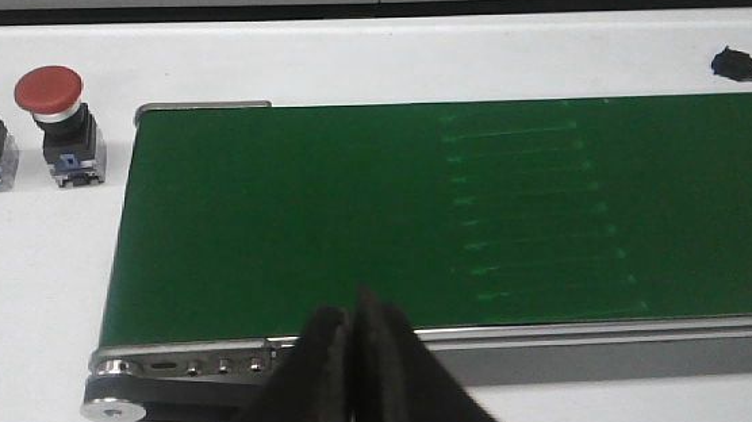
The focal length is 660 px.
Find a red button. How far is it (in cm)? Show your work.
Position in the image: (49, 89)
Opposite edges: (15, 90), (80, 90)
Span in the image = 80 - 15 = 65 px
Real span ≈ 3.7 cm
Depth = focal length * real span / span in the image = 660 * 3.7 / 65 = 37.6 cm
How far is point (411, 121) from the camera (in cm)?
39.4
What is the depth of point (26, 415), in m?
0.352
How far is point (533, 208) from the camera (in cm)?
35.7
